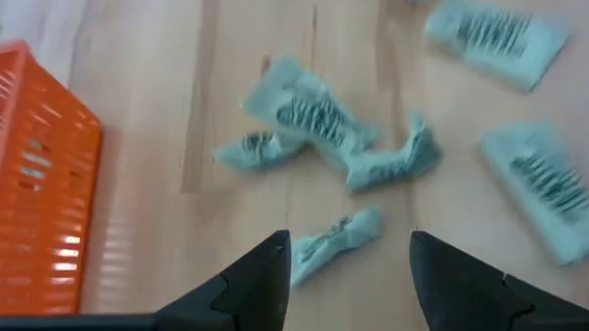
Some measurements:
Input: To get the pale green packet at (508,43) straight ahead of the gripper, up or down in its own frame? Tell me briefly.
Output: Shift up.
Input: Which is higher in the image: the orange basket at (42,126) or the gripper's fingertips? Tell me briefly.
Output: In the image, the orange basket at (42,126) appears higher than the gripper's fingertips.
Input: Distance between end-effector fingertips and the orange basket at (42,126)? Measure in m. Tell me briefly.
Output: 0.163 m away.
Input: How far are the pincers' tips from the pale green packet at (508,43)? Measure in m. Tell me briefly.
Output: approx 0.127 m
